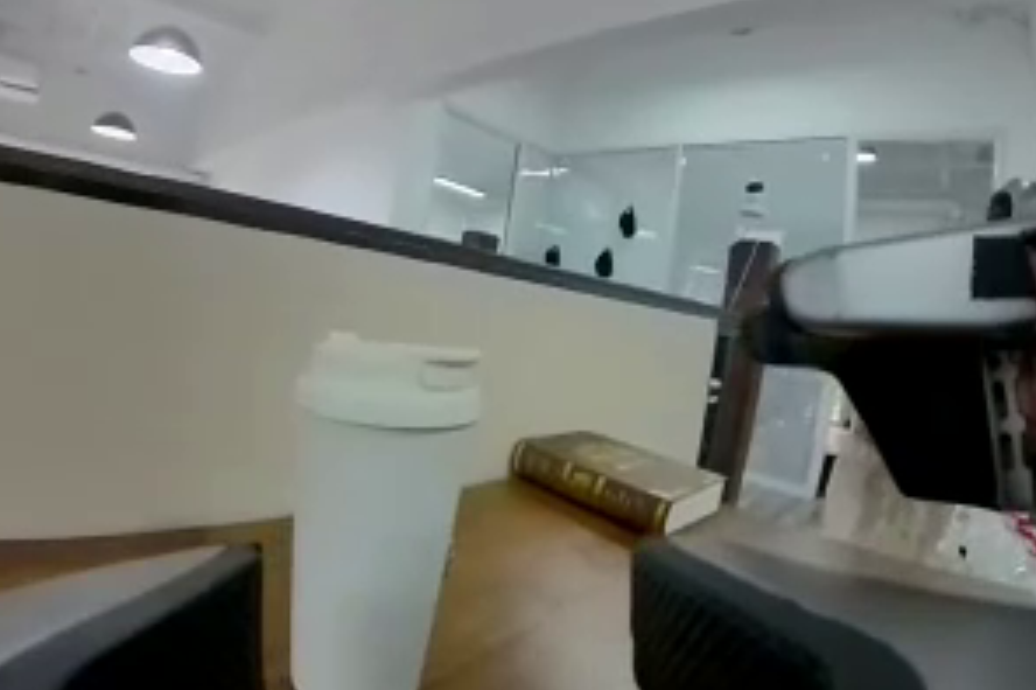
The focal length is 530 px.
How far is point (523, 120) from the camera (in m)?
4.537
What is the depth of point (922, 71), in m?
2.700
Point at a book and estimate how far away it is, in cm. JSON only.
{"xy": [645, 492], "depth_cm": 53.1}
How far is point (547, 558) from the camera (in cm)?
44.7
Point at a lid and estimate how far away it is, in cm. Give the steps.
Location: (358, 380)
Edges: (307, 373), (480, 395)
Size in the image = √((480 − 307)² + (395 − 373)²) = 174 px
Actual size ≈ 7.5 cm
Distance from the camera = focal length × actual size / size in the image = 530 × 7.5 / 174 = 22.8 cm
